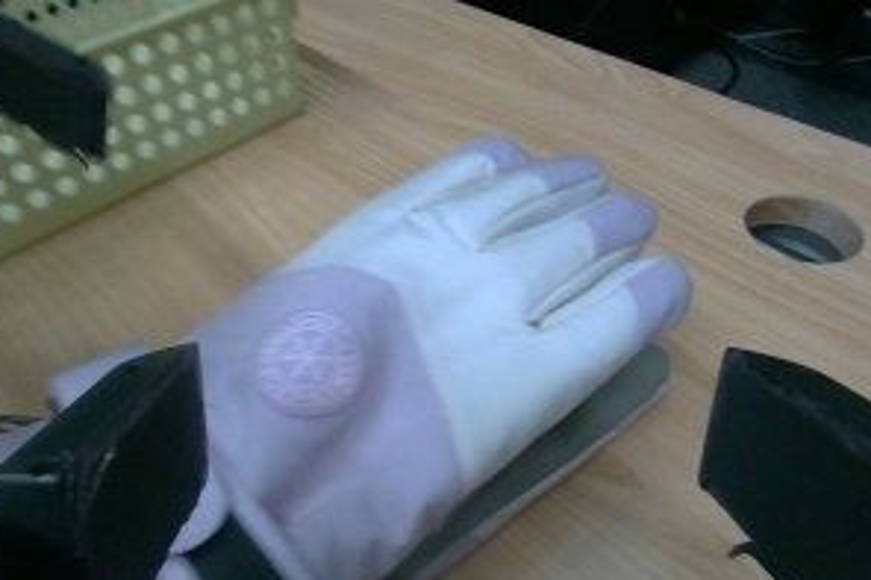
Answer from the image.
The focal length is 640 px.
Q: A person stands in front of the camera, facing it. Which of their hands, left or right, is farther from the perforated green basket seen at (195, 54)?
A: left
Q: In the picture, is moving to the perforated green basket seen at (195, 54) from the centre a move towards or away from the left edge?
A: towards
